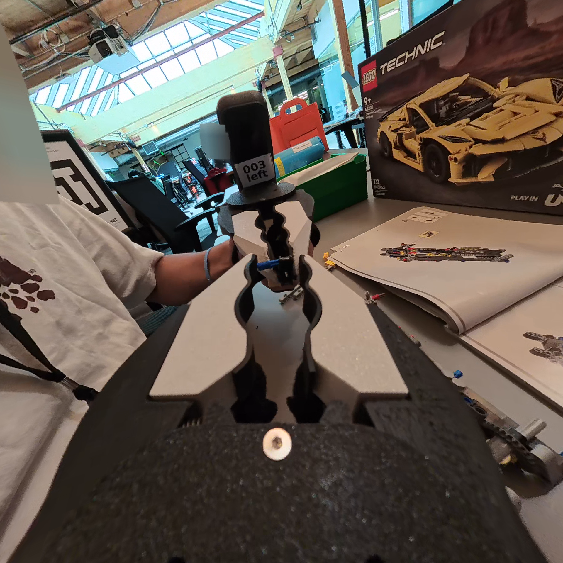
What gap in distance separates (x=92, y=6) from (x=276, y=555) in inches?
219.82

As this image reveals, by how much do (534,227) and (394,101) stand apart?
309mm

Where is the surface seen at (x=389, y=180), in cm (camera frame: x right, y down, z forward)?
(23.7, -22.1, 51.6)

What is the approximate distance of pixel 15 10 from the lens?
9.893 feet

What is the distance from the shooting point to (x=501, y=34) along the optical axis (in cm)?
27.2

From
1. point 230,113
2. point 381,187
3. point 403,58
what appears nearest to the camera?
point 230,113

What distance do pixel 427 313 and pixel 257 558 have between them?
27.6 centimetres

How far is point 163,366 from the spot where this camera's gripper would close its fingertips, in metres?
0.10

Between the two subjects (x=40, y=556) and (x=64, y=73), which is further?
(x=64, y=73)

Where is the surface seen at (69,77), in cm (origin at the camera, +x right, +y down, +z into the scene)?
(-380.9, -365.6, 424.1)

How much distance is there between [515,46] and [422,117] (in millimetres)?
128

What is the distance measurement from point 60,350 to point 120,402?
28.4 centimetres

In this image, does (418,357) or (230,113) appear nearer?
(418,357)

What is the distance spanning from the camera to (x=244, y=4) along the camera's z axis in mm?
4756

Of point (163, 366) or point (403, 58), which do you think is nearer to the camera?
point (163, 366)

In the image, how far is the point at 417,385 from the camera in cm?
6.5

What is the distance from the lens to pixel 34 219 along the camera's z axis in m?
0.30

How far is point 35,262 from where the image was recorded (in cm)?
27.6

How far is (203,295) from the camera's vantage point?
9.9cm

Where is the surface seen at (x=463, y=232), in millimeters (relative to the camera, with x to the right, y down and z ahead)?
(263, -71, 341)

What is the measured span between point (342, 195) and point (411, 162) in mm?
161

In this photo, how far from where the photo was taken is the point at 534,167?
0.30 m

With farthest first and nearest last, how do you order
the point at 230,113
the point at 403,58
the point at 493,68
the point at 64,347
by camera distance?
1. the point at 403,58
2. the point at 493,68
3. the point at 64,347
4. the point at 230,113

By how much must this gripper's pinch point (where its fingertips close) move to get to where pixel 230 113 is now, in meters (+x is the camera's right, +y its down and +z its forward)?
(-0.043, -0.128, 0.049)

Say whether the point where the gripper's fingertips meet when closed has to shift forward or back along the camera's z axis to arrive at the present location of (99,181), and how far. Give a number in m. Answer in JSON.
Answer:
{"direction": "forward", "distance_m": 0.559}

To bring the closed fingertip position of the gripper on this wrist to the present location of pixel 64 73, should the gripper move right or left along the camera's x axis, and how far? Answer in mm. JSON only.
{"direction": "left", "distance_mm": 3409}

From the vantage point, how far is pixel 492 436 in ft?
0.48
